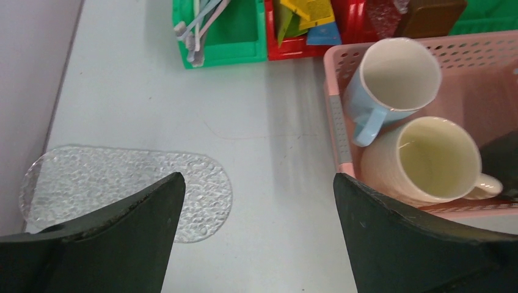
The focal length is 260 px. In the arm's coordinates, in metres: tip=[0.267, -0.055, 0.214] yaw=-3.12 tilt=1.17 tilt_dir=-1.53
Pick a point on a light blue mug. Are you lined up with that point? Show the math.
Light blue mug: pixel (394, 83)
Where the gripper would land if lowered vertically: (265, 207)
Gap right in the picture ≈ 0.155 m
Gap up in the picture ≈ 0.136 m
Picture right, in the arm's axes = (cos(yaw), sin(yaw)) = (cos(-3.12), sin(-3.12)) = (-1.000, -0.022)
Picture up, in the arm's axes = (-sin(yaw), cos(yaw)) = (0.022, -1.000)
Move = gap right * picture right + gap up * picture up = 0.155 * (-1.000, -0.022) + 0.136 * (0.022, -1.000) = (-0.152, -0.139) m
Goal = tip + move = (0.267, -0.055) + (-0.152, -0.139) = (0.115, -0.194) m
Distance to move = sqrt((-0.152)^2 + (-0.139)^2) = 0.206 m
Lined up (within 0.02 m)? 0.206 >= 0.02, so no
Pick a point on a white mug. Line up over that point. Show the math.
White mug: pixel (421, 162)
Where the gripper would land if lowered vertically: (265, 207)
Gap right in the picture ≈ 0.209 m
Gap up in the picture ≈ 0.057 m
Picture right, in the arm's axes = (cos(yaw), sin(yaw)) = (cos(-3.12), sin(-3.12)) = (-1.000, -0.022)
Picture up, in the arm's axes = (-sin(yaw), cos(yaw)) = (0.022, -1.000)
Move = gap right * picture right + gap up * picture up = 0.209 * (-1.000, -0.022) + 0.057 * (0.022, -1.000) = (-0.208, -0.062) m
Goal = tip + move = (0.267, -0.055) + (-0.208, -0.062) = (0.059, -0.117) m
Distance to move = sqrt((-0.208)^2 + (-0.062)^2) = 0.217 m
Lined up to begin with (within 0.02 m)? 0.217 >= 0.02, so no
